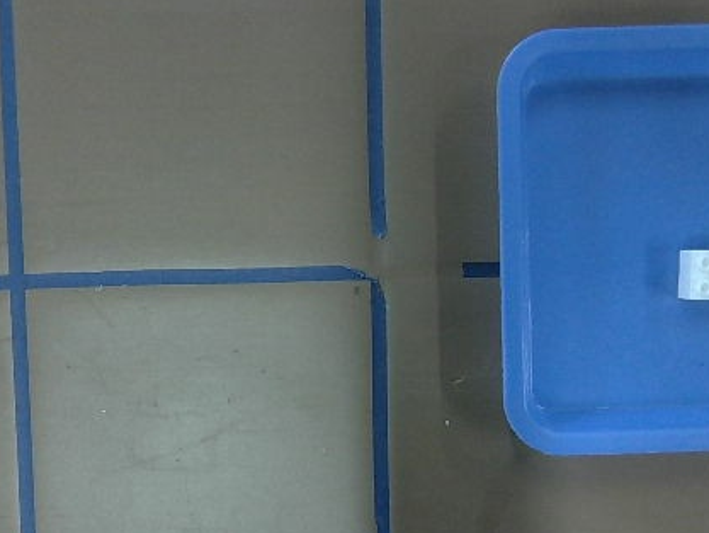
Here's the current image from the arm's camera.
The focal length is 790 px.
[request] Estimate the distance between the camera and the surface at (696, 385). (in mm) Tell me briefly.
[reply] 534 mm or so.
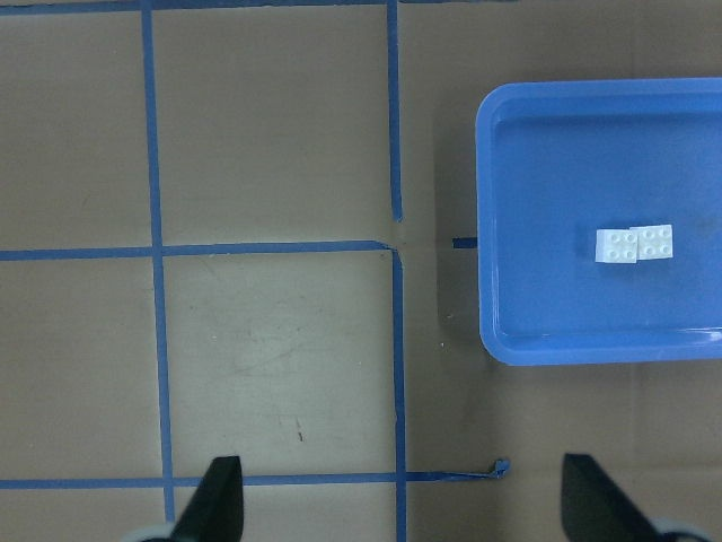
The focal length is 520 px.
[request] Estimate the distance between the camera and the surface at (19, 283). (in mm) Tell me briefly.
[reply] 529 mm or so.
